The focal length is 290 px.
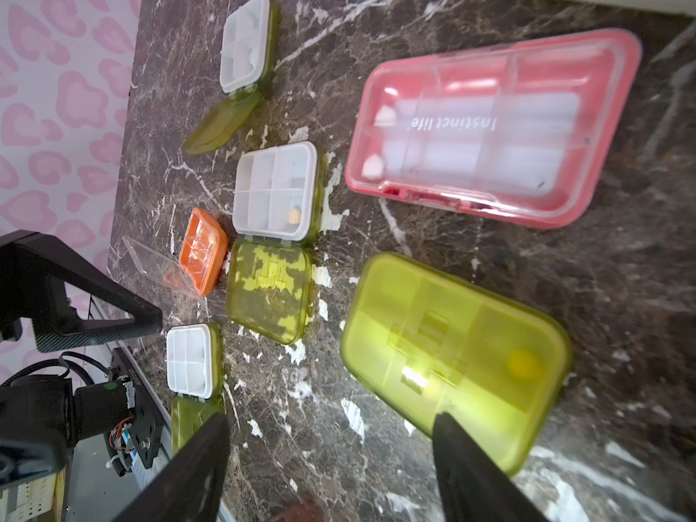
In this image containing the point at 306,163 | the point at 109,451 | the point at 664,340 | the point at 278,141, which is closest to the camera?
the point at 664,340

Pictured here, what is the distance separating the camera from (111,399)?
37.4cm

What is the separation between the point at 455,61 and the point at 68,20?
69.6 cm

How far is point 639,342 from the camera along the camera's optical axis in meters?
0.117

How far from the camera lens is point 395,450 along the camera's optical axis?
0.172m

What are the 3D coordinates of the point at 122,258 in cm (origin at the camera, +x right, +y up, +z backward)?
(-39.6, 0.4, -48.3)

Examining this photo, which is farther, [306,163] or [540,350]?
[306,163]

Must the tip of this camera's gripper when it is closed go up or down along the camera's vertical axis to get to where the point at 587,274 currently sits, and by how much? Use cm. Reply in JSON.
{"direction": "up", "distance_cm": 4.6}

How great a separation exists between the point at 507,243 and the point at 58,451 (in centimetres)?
19.7

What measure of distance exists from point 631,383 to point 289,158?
208mm

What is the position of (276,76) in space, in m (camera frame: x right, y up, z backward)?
(-0.064, 0.150, -0.252)

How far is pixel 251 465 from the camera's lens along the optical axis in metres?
0.249

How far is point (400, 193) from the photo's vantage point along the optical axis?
0.515ft

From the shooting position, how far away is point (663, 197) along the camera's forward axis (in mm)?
116

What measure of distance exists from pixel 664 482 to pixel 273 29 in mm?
342

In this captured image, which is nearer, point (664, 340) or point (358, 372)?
point (664, 340)

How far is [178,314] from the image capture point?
1.131ft

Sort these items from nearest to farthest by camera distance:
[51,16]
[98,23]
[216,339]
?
[216,339] → [51,16] → [98,23]

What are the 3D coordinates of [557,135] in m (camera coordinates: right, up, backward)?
(0.087, 0.049, -0.129)

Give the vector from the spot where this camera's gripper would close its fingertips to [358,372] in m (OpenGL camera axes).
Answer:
(0.012, -0.008, -0.072)

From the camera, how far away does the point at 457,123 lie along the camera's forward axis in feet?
0.503

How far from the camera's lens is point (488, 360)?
5.00 inches

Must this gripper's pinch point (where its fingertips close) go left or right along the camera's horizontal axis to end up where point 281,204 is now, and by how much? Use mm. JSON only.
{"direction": "left", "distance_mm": 43}

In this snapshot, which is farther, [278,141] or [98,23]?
[98,23]

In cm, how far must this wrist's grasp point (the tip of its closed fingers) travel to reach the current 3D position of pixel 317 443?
13.3

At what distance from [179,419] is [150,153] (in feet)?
1.163

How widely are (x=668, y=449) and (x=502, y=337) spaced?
60 mm
